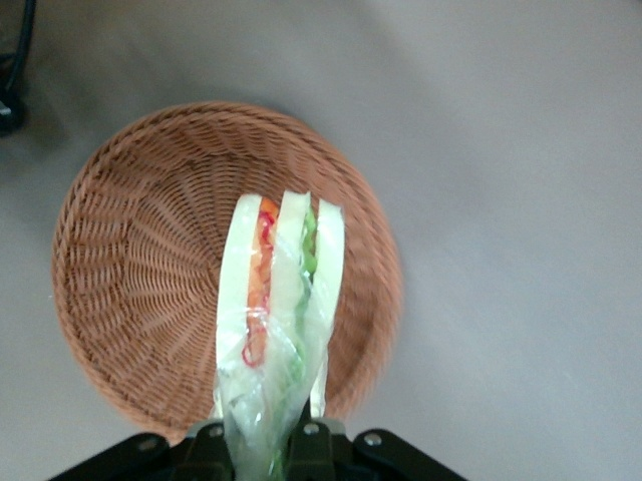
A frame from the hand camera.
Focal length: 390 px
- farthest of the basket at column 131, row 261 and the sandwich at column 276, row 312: the basket
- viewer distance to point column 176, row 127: 12.0 inches
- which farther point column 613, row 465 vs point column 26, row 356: point column 26, row 356
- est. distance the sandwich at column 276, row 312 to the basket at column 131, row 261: 11.2 inches
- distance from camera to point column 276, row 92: 13.4 inches
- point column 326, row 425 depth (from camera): 4.7 inches
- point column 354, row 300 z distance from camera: 13.0 inches
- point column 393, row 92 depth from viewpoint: 13.0 inches
